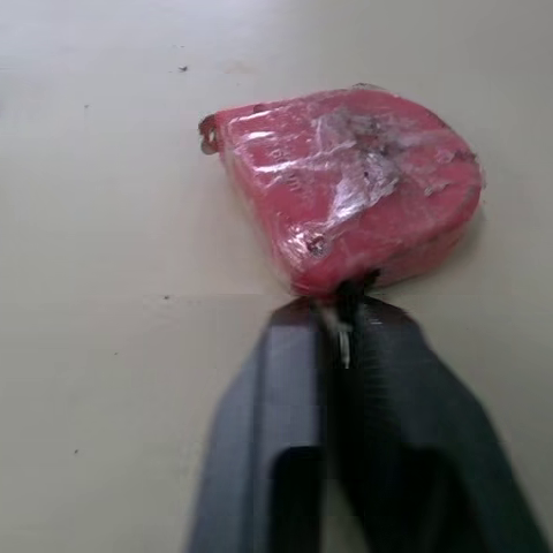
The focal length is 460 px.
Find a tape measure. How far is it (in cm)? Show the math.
Position in the image: (354, 184)
Endpoints: (249, 207), (479, 165)
Apparent span = √((479 − 249)² + (207 − 165)²) = 234 px
Actual span ≈ 5.2 cm
Depth = focal length × actual span / apparent span = 460 × 5.2 / 234 = 10.2 cm
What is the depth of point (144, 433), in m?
0.081
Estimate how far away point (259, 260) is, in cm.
10.5
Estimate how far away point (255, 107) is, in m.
0.114
